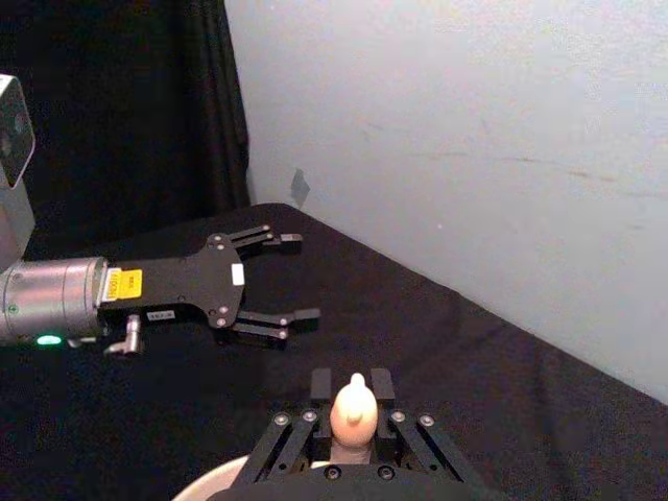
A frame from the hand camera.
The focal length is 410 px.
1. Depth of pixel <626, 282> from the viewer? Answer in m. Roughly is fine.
0.35 metres
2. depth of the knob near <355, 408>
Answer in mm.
129 millimetres
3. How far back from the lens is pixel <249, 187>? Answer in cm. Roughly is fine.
96 centimetres
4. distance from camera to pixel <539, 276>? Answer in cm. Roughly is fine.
41 centimetres
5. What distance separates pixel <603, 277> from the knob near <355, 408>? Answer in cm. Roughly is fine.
33 centimetres
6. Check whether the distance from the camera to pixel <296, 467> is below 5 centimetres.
no
